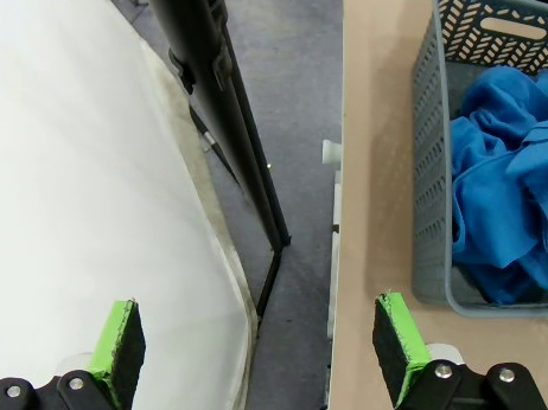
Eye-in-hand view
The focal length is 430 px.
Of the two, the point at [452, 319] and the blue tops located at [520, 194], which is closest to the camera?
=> The blue tops located at [520, 194] is closest.
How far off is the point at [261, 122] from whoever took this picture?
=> 142.2 centimetres, roughly.
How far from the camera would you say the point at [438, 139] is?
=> Roughly 34.8 centimetres from the viewpoint.
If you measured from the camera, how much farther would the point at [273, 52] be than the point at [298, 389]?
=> Looks like 24.8 centimetres.
